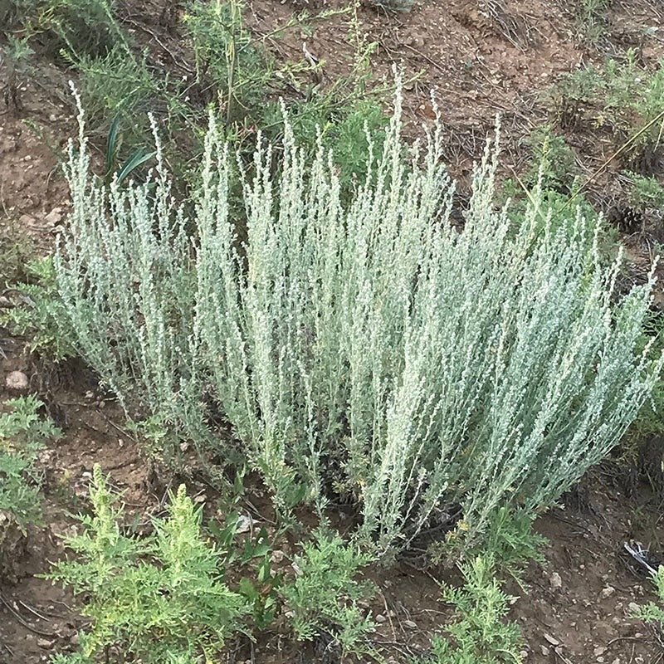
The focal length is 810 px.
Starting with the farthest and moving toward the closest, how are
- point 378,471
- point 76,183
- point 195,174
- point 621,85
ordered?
point 621,85 → point 195,174 → point 76,183 → point 378,471

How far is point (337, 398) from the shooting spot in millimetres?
2398

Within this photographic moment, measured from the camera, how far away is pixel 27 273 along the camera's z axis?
107 inches

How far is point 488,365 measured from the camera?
2465 millimetres

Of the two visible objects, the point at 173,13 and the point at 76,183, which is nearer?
the point at 76,183

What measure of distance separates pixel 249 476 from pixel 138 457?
35 centimetres

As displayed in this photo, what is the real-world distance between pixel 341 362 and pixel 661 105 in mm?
2983

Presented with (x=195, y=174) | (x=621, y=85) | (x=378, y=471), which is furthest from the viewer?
(x=621, y=85)

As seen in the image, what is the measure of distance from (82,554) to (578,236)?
2375mm

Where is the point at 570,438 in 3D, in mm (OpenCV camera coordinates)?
(735, 329, 2482)

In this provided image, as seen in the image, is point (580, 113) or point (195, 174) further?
point (580, 113)

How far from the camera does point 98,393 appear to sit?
263cm

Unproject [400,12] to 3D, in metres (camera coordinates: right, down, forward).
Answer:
(0.42, -1.99, 5.00)

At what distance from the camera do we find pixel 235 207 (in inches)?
125

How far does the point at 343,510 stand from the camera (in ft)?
8.08

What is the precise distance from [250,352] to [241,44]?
1576mm

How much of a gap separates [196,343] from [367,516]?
0.67m

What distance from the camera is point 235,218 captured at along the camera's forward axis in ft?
9.93

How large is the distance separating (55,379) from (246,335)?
0.67 meters

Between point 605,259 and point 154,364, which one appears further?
point 605,259

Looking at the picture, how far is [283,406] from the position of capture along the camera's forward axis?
2.26 m

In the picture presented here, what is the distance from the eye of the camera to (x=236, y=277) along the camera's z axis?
266cm

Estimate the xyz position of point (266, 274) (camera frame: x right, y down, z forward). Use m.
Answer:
(-0.18, -0.16, 2.23)
